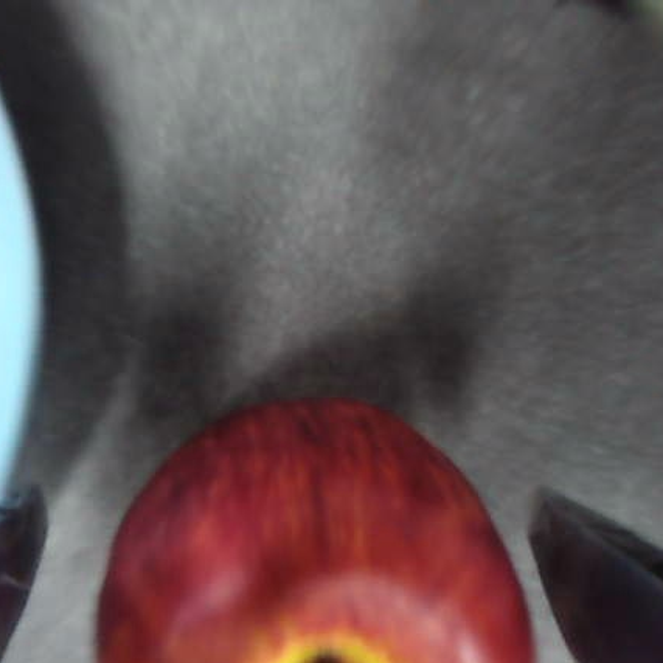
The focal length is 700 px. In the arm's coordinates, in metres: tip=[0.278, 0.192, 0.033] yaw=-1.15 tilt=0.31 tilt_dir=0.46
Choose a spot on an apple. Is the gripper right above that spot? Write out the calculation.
Apple: pixel (319, 575)
Spot straight below the gripper: (291, 505)
Error right in the image ≈ 0.003 m
Error up in the image ≈ 0.003 m
Image right, in the arm's axes = (cos(yaw), sin(yaw)) = (cos(-1.15), sin(-1.15)) = (0.408, -0.913)
Image up, in the arm's axes = (-sin(yaw), cos(yaw)) = (0.913, 0.408)
Move = error right × image right + error up × image up = 0.003 × (0.408, -0.913) + 0.003 × (0.913, 0.408) = (0.004, -0.002) m
New position = tip + move = (0.278, 0.192) + (0.004, -0.002) = (0.282, 0.190) m
Length of the move = √(0.004² + (-0.002)²) = 0.004 m
Lined up (within 0.02 m)? 0.004 < 0.02, so yes
